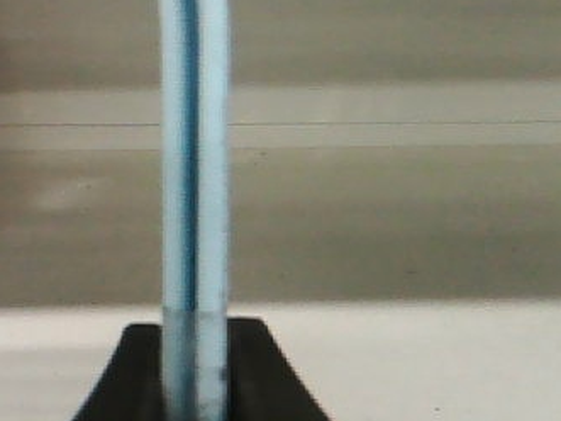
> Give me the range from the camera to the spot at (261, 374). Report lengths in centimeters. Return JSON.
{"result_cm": 10.3}
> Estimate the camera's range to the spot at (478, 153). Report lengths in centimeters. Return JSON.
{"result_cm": 65.6}
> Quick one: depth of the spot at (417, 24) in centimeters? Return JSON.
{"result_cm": 62.2}
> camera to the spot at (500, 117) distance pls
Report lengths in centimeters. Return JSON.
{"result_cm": 66.4}
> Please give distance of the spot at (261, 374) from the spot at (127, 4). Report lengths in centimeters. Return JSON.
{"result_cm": 50.7}
